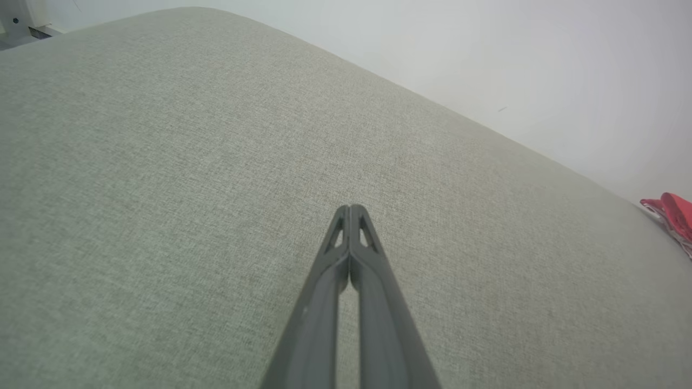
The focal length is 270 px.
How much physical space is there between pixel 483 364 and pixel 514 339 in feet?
0.116

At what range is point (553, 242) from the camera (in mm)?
250

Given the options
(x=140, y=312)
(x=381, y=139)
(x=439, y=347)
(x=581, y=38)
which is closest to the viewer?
(x=140, y=312)

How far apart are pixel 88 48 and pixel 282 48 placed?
20.1 cm

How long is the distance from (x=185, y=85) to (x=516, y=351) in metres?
0.326

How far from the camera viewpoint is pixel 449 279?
0.601ft

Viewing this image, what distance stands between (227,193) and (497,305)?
0.201m

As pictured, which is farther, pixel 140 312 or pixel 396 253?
pixel 396 253

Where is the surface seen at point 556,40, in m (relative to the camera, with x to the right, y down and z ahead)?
(0.401, -0.322, 0.481)

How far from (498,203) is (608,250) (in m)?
0.150

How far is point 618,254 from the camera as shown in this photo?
0.283 meters

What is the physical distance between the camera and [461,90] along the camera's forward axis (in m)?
0.572

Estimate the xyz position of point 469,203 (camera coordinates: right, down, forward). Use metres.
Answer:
(0.112, -0.003, 0.240)

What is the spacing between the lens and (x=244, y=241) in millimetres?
155

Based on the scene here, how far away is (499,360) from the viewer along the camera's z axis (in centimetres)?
16.2

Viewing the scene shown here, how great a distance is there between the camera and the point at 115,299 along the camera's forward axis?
0.119m

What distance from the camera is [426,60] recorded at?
1.799ft

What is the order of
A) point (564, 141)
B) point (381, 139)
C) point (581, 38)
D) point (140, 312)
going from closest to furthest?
point (140, 312), point (381, 139), point (581, 38), point (564, 141)

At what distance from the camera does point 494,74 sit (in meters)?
0.540

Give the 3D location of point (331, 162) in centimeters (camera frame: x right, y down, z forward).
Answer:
(-1.3, -3.7, 21.4)

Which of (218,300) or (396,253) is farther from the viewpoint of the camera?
(396,253)

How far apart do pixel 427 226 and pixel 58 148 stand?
25.3 centimetres

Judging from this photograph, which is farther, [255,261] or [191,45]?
[191,45]
